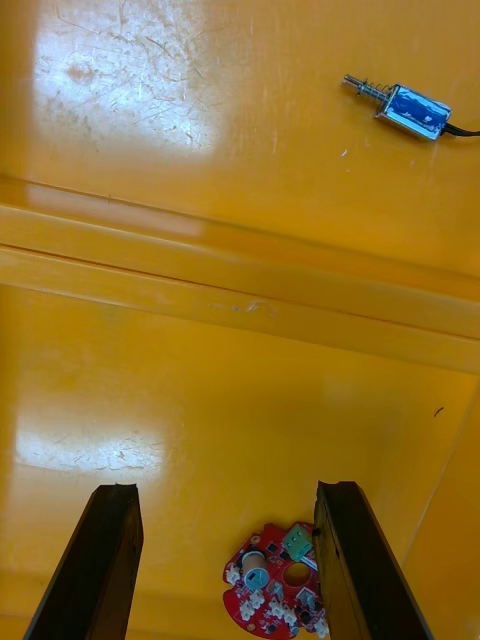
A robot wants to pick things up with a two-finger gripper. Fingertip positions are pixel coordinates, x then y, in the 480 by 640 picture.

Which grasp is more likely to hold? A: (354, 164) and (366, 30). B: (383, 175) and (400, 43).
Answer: B

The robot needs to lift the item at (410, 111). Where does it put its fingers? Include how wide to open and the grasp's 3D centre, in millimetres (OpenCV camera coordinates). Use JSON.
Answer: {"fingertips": [[375, 145], [413, 68]], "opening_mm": 38, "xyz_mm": [80, -99, 190]}

